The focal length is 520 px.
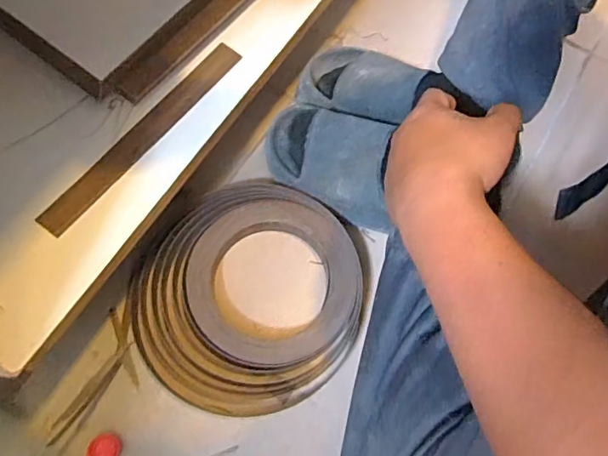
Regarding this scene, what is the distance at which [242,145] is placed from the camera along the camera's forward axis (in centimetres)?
64.4

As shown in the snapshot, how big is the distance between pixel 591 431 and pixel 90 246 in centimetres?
39.5

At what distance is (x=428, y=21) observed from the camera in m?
0.739

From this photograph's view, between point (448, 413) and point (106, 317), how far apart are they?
0.394 meters

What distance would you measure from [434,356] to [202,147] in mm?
282

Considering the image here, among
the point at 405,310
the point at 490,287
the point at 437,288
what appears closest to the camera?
the point at 490,287

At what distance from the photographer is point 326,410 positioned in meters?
0.535

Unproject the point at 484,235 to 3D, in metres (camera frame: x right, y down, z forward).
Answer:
(0.099, 0.004, 0.284)

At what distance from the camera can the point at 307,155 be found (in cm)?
57.6

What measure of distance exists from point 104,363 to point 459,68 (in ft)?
1.629

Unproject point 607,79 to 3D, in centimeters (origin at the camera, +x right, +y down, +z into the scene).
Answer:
(43.5, -21.3, 74.0)

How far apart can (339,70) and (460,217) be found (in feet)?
1.357

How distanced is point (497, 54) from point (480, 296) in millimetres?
350

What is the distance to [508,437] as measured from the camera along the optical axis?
25.3 centimetres

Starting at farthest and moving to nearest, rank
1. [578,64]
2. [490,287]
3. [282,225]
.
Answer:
[578,64]
[282,225]
[490,287]

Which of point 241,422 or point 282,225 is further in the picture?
point 282,225

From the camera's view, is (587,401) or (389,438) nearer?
(587,401)

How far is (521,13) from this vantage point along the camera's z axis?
509 mm

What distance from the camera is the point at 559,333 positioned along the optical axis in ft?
0.793

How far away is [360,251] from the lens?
24.04 inches

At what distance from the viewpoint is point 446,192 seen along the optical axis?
0.980ft

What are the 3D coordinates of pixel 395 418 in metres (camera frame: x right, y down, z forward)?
(0.060, 0.124, 0.335)

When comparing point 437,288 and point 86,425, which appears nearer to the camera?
point 437,288
